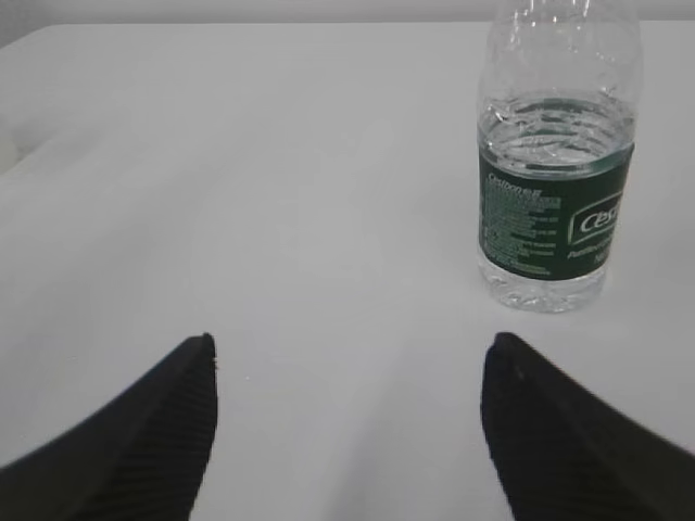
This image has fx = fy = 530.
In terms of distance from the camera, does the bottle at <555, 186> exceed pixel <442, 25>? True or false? False.
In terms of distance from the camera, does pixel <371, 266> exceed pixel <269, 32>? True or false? False.
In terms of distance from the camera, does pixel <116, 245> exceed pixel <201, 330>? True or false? True.
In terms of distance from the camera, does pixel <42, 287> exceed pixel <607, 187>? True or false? True.
